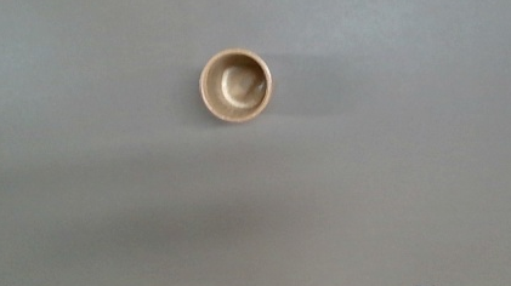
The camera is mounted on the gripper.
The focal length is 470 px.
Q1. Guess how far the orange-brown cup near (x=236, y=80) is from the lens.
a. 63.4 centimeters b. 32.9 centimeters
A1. a. 63.4 centimeters

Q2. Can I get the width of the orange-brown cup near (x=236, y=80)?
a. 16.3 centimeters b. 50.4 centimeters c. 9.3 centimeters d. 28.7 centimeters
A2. c. 9.3 centimeters

